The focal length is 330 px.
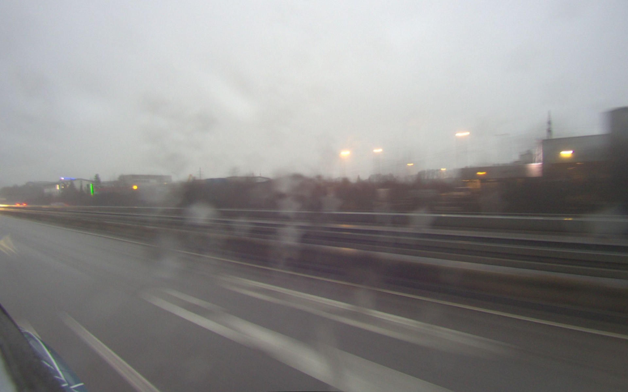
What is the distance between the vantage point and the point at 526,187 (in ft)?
56.0

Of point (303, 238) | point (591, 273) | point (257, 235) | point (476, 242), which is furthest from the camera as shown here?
point (257, 235)

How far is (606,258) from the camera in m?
4.20

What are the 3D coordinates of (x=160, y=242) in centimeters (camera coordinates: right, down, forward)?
(-527, 166, 1156)

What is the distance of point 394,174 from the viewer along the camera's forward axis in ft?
77.0

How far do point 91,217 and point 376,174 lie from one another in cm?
1976

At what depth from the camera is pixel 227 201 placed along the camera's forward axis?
110ft

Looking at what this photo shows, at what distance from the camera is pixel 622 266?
410 centimetres

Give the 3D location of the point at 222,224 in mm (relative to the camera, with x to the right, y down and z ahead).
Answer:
(-2940, 977, 11076)

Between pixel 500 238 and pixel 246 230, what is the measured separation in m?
6.12

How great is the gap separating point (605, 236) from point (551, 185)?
1664 cm

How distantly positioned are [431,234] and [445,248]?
0.91 m

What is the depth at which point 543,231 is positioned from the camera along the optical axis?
480 centimetres

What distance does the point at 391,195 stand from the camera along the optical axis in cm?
2165

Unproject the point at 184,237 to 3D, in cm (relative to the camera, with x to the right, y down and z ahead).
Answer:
(-448, 152, 1178)

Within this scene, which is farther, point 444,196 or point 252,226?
point 444,196

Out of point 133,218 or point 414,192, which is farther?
point 414,192

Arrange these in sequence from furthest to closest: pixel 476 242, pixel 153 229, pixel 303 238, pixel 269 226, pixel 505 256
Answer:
1. pixel 153 229
2. pixel 269 226
3. pixel 303 238
4. pixel 476 242
5. pixel 505 256

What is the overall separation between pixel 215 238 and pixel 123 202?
50.3 meters

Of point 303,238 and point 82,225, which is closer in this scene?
point 303,238

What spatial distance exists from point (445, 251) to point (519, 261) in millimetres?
1080

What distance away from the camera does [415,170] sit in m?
23.5

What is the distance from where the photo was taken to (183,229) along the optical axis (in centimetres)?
1121
